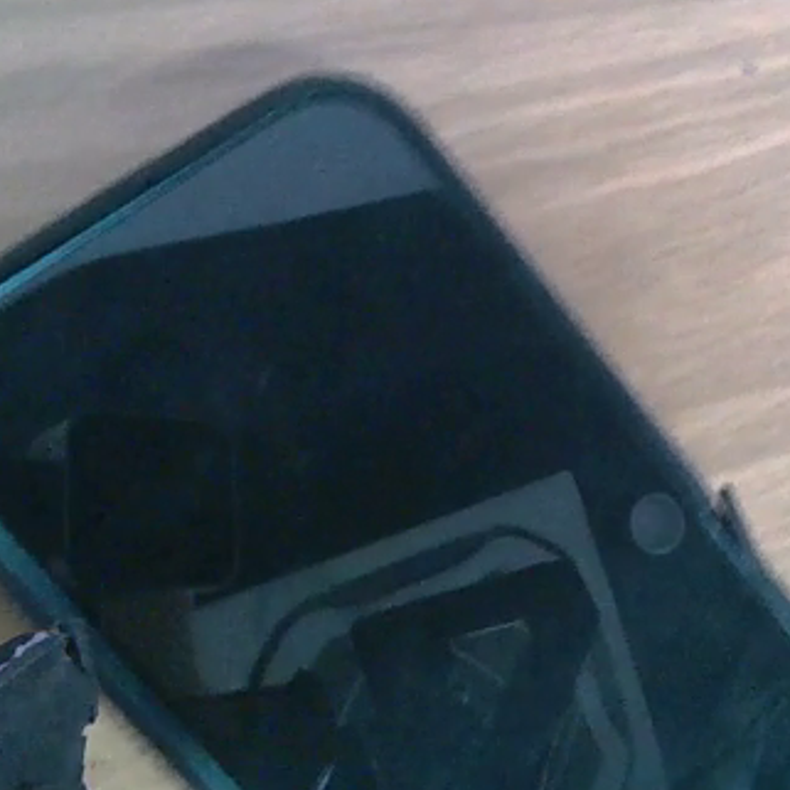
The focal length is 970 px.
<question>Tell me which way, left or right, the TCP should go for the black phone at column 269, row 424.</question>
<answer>left</answer>
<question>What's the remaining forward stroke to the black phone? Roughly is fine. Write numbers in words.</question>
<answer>thirty-one millimetres</answer>
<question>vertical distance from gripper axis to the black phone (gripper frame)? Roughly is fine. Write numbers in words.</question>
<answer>up: twelve millimetres</answer>
